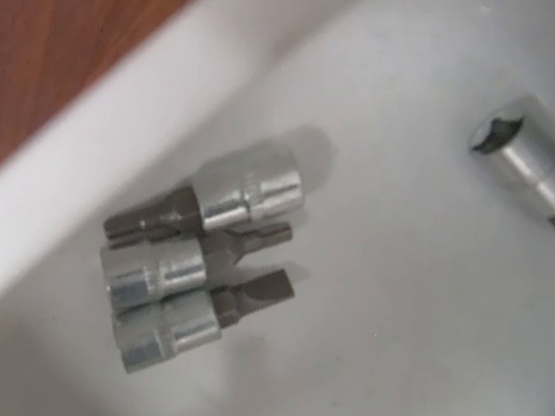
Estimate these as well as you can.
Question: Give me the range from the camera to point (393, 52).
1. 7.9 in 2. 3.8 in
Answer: 2.

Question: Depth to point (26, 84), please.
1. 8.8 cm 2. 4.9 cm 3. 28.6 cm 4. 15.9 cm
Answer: 1.

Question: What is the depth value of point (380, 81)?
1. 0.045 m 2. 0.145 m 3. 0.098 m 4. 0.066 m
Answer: 3.

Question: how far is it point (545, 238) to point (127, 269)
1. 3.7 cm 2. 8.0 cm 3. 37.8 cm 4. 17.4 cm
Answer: 2.

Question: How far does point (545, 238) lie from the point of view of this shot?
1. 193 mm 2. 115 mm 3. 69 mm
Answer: 2.

